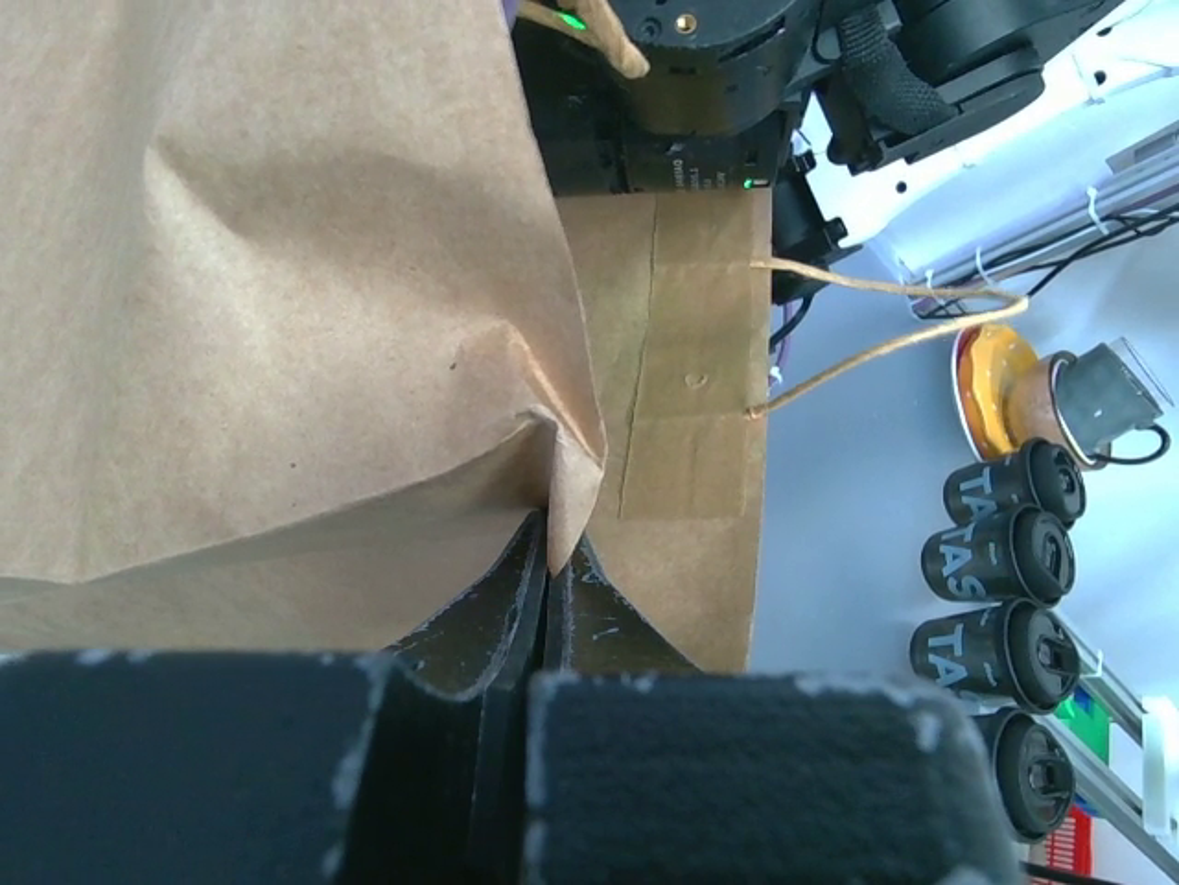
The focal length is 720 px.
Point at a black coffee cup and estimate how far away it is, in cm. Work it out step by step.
Location: (1014, 554)
Edge pixels: (996, 599), (1001, 510)
Span in pixels = √((1001 - 996)² + (599 - 510)²) = 89 px
Physical span ≈ 7.8 cm
Depth = focal length × physical span / span in pixels = 720 × 7.8 / 89 = 63.1 cm
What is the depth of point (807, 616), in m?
0.569
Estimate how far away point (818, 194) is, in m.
0.444
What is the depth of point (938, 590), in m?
0.656
